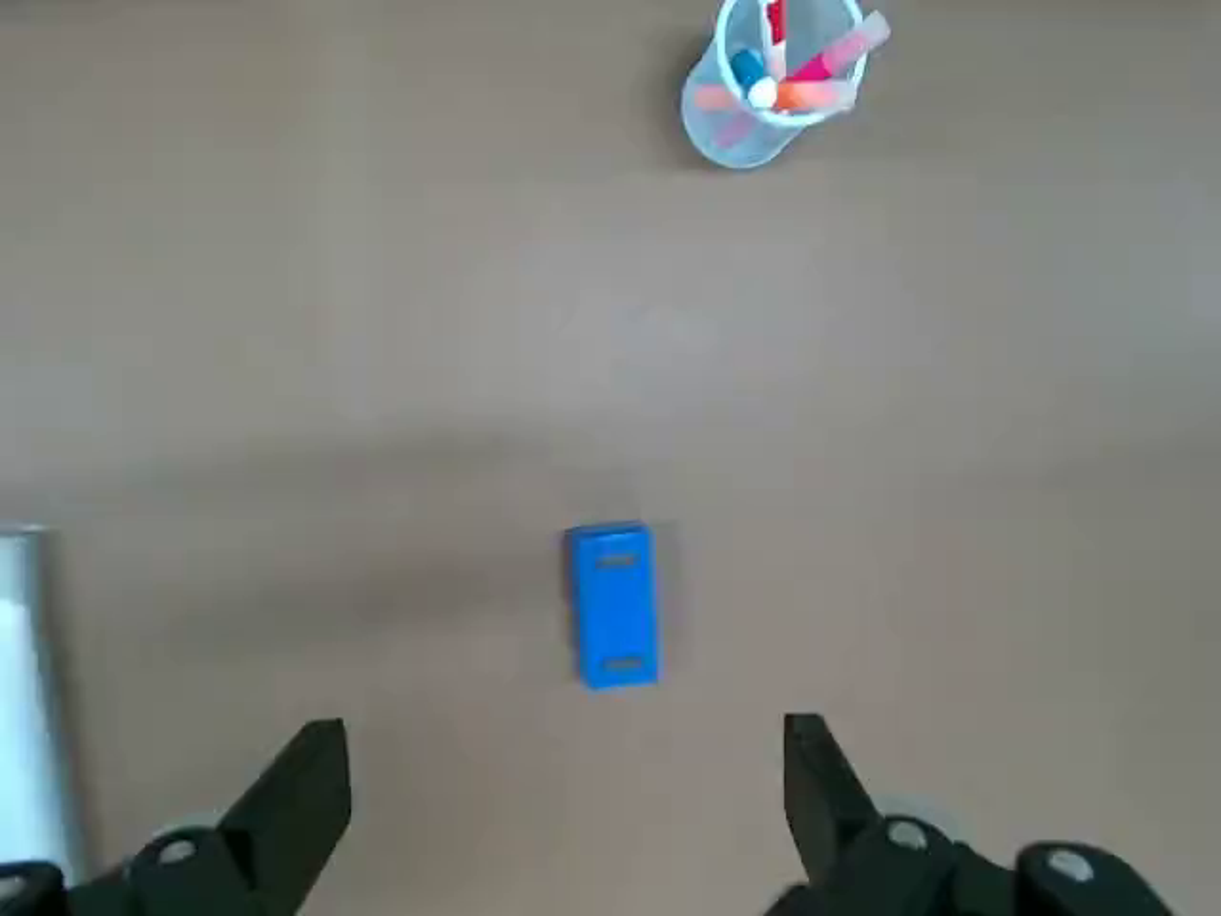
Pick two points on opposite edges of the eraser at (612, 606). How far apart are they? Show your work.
Physical size ≈ 11.5 cm
Edges: (608, 524), (617, 688)
Size in the image = sqrt((617 - 608)^2 + (688 - 524)^2) = 164 px
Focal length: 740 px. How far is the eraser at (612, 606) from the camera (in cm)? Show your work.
Depth = focal length * physical size / size in the image = 740 * 11.5 / 164 = 51.9 cm
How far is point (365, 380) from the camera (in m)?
0.50
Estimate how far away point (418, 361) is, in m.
0.51
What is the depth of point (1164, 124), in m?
0.55
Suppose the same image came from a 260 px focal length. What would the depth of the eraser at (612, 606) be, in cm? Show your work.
Depth = focal length * physical size / size in the image = 260 * 11.5 / 164 = 18.2 cm
